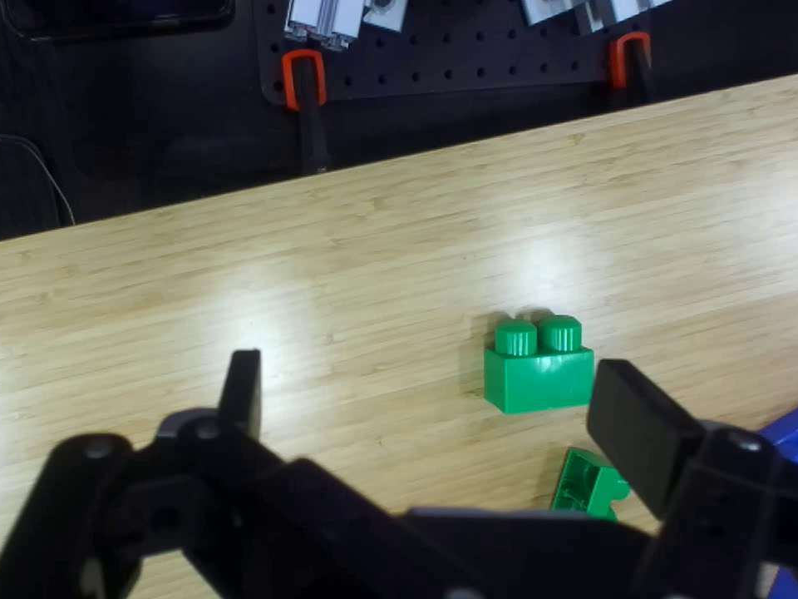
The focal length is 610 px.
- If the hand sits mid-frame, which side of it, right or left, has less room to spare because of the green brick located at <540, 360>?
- right
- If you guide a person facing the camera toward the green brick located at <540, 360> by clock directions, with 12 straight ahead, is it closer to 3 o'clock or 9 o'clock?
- 9 o'clock
